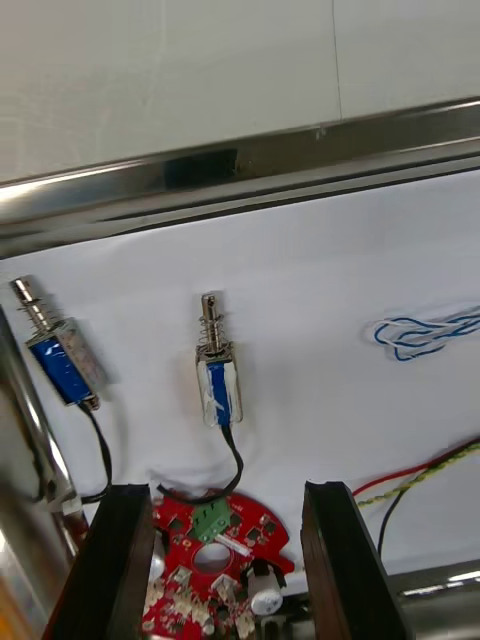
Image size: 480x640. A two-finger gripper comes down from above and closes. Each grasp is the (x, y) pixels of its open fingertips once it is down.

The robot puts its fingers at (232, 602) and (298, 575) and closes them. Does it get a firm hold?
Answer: Yes

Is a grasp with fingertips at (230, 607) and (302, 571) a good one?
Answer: Yes

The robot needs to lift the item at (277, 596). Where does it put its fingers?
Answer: [[226, 595], [301, 579]]

